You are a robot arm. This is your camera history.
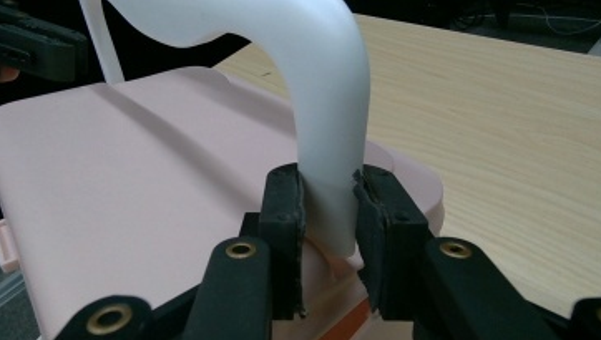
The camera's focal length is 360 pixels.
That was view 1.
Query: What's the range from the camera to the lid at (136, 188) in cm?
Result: I'd say 13.1 centimeters.
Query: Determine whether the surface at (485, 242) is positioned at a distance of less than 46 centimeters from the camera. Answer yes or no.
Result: Yes.
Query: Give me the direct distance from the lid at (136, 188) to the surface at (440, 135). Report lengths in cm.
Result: It comes to 33.6 centimeters.
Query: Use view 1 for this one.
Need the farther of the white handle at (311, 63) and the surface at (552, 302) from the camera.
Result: The surface at (552, 302), it's more distant.
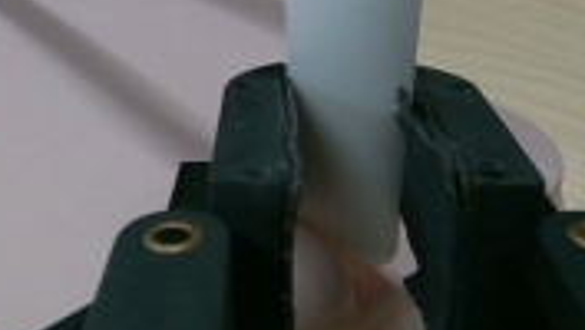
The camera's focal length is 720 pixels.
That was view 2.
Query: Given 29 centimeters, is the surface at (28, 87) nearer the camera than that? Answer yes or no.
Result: Yes.
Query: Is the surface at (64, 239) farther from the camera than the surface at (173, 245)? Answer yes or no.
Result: Yes.
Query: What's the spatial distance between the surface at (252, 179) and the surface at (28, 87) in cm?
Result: roughly 9.0 centimeters
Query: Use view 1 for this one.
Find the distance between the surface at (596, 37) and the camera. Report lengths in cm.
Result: Somewhere near 149.5 centimeters.
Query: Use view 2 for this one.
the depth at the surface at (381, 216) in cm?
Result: 10.0 centimeters, roughly.
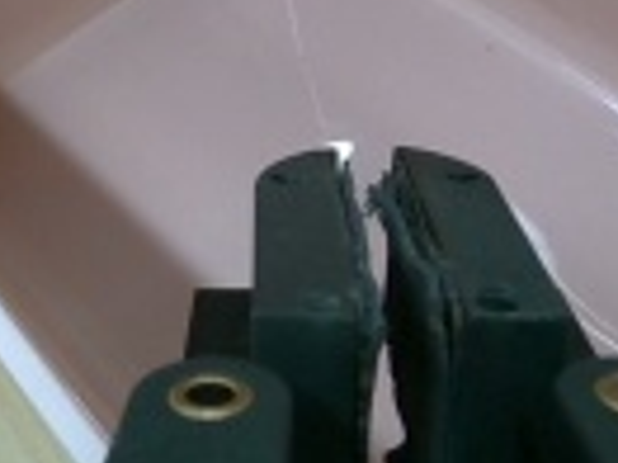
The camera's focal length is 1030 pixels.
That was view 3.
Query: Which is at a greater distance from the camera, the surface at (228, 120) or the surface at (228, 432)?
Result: The more distant is the surface at (228, 120).
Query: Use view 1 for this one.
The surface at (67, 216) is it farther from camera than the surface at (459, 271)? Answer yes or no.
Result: Yes.
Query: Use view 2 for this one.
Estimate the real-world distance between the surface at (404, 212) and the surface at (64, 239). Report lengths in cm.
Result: That's roughly 4.5 centimeters.
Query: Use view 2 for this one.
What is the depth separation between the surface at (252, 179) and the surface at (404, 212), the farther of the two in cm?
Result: by 2.2 centimeters
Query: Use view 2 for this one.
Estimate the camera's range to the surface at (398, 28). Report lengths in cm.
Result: It's roughly 8.6 centimeters from the lens.
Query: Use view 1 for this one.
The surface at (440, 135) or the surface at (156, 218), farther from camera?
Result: The surface at (440, 135), by depth.
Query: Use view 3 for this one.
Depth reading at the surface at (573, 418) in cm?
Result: Somewhere near 6.8 centimeters.
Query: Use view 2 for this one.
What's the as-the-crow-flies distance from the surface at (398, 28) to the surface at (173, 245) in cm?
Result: 3.8 centimeters
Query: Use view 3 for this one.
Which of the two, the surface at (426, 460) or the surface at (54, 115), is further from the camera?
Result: I'd go with the surface at (54, 115).
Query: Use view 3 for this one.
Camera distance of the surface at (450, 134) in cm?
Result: 25.7 centimeters.
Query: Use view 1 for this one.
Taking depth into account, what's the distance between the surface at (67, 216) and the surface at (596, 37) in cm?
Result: roughly 197.6 centimeters
